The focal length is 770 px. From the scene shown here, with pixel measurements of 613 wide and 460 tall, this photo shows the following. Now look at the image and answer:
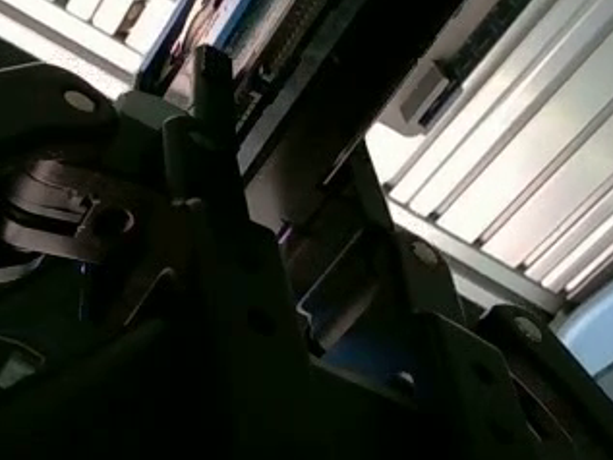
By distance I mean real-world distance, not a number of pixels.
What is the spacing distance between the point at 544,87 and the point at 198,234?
16.92 inches

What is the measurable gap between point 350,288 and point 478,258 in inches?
17.30

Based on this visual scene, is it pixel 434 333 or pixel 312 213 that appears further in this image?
pixel 312 213

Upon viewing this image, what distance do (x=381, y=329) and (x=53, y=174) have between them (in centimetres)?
5.3

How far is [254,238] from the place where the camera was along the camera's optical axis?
97 mm

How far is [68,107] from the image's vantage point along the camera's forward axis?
0.104 metres

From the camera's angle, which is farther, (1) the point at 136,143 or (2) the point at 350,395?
(1) the point at 136,143

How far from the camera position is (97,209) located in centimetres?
10.8

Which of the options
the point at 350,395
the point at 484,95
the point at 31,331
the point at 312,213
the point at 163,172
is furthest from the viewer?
the point at 31,331

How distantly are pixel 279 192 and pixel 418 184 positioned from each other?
392 mm

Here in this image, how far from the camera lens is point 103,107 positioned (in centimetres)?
11.0

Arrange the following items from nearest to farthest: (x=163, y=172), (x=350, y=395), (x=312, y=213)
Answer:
(x=350, y=395) → (x=163, y=172) → (x=312, y=213)

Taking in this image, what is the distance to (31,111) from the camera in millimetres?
99

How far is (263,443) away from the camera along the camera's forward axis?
0.072m

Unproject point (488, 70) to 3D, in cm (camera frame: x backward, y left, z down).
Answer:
(-47.5, -10.8, -9.7)

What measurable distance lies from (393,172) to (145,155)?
16.02 inches

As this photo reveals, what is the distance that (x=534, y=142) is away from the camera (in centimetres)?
50.3

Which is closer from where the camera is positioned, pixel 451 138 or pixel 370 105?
pixel 370 105

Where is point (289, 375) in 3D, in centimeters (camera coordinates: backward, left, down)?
(-8.1, 0.2, 1.5)

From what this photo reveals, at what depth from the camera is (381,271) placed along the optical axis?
124 mm

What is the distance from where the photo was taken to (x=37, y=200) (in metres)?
0.103

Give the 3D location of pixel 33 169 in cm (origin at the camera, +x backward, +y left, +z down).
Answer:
(-10.0, 3.7, -0.8)

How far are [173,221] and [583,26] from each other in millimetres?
422
